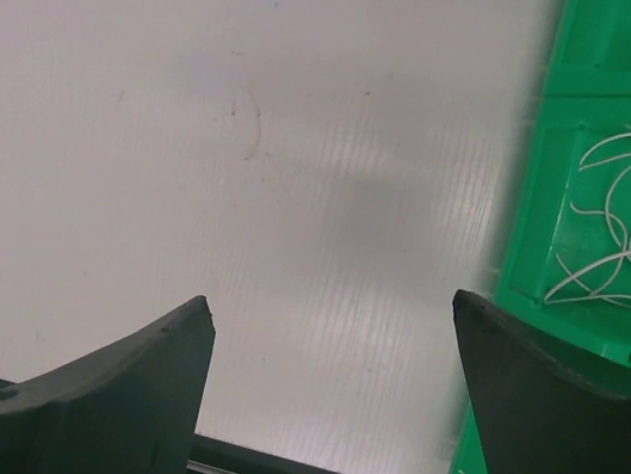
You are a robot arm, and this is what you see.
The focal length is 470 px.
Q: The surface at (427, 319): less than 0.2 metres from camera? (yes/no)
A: no
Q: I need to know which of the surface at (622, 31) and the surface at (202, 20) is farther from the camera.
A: the surface at (202, 20)
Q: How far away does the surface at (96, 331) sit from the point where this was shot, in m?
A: ~0.341 metres
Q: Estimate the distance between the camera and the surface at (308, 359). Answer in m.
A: ~0.317 metres
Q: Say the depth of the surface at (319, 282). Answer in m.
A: ~0.307 metres
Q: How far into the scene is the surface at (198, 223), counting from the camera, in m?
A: ~0.315 metres
